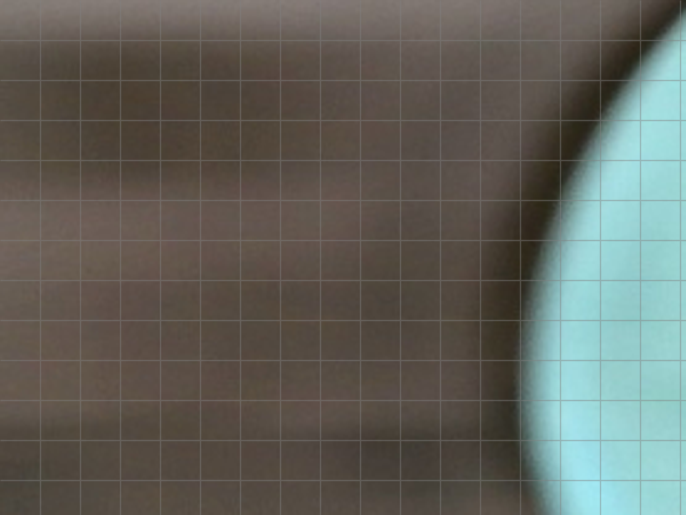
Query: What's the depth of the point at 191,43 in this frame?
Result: From where the picture was taken, the point at 191,43 is about 0.191 m away.
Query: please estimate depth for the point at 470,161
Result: In this image, the depth of the point at 470,161 is roughly 0.203 m.
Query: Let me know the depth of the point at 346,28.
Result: Looking through the camera, the point at 346,28 is about 0.193 m away.
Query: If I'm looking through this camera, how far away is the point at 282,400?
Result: The z-distance from the camera to the point at 282,400 is 0.215 m.
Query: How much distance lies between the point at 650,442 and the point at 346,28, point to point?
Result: The 3D distance between the point at 650,442 and the point at 346,28 comes to 0.115 m.
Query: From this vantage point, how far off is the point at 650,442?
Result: From where the picture was taken, the point at 650,442 is about 0.218 m away.
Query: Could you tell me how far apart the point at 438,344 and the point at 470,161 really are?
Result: The direct distance between the point at 438,344 and the point at 470,161 works out to 0.042 m.
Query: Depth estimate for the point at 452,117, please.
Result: The point at 452,117 has a depth from the camera of 0.200 m.
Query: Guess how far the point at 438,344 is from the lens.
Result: Relative to the camera, the point at 438,344 sits at a depth of 0.215 m.
